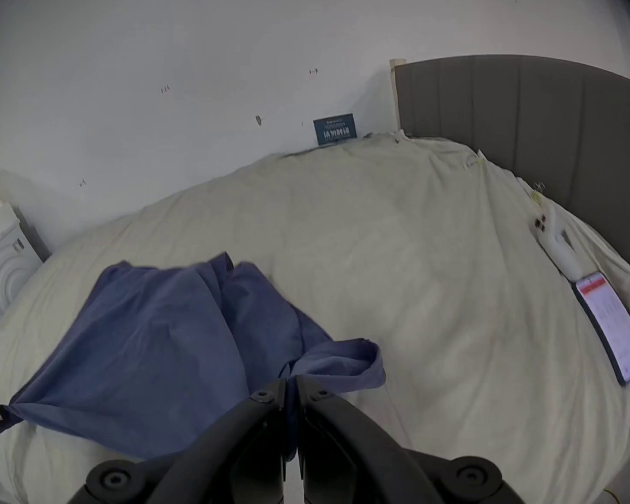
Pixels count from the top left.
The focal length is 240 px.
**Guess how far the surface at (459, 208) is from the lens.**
~14.8 in

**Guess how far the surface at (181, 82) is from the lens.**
~30.1 in

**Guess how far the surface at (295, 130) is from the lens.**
~38.7 in

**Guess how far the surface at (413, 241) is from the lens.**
~13.4 in

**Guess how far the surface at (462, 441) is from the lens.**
~5.4 in

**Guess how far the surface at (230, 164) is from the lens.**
~39.8 in

